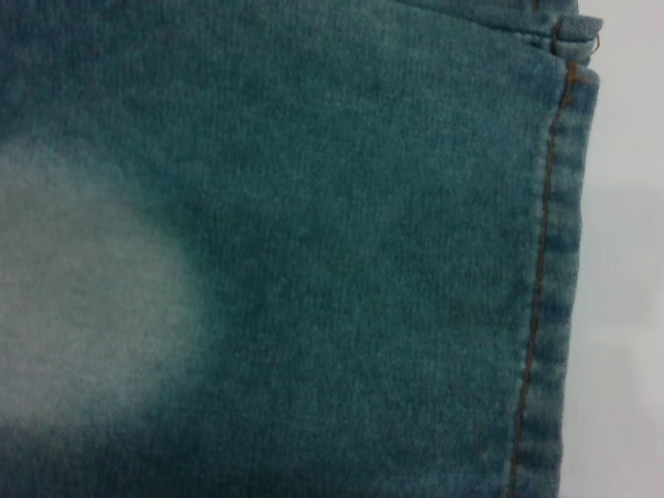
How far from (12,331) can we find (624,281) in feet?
0.68

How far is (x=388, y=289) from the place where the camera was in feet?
0.71

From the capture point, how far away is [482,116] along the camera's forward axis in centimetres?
23.3

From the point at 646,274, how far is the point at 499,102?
8.1 centimetres

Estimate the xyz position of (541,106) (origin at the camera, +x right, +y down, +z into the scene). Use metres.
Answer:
(0.075, -0.053, 0.234)

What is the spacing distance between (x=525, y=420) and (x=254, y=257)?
106mm

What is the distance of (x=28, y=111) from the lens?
21.8 centimetres

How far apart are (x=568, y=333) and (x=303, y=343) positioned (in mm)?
91

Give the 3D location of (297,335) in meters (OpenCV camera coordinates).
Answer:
(-0.014, 0.029, 0.211)

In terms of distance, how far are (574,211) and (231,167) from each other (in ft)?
0.40

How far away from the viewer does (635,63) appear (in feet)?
0.83

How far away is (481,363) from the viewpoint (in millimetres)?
212

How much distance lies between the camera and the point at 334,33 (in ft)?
0.74

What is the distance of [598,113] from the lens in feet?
0.80

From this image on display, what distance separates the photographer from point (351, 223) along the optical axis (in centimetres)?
22.1

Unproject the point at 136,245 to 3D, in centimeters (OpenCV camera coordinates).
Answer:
(-6.9, -0.2, 21.3)

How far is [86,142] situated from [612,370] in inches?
7.75

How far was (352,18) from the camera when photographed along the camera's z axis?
0.745 ft
